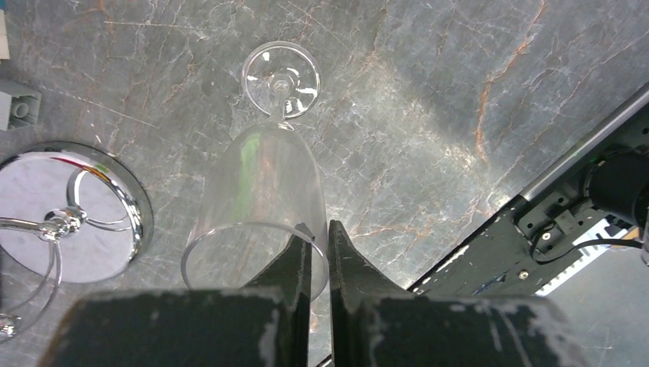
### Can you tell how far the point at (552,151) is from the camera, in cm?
The camera is 33.3 centimetres from the point at (552,151).

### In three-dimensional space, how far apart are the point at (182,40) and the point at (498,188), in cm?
Approximately 33.4 centimetres.

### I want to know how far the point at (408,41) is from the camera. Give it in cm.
I'd say 29.1 centimetres.

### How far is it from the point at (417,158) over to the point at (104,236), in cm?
That's roughly 31.6 centimetres.

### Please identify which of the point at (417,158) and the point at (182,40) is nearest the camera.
Closer: the point at (182,40)

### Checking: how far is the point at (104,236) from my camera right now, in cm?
The point at (104,236) sits about 31.9 centimetres away.

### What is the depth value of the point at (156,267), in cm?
Close to 35.5 centimetres.

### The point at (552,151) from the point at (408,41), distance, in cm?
My estimate is 18.6 centimetres.

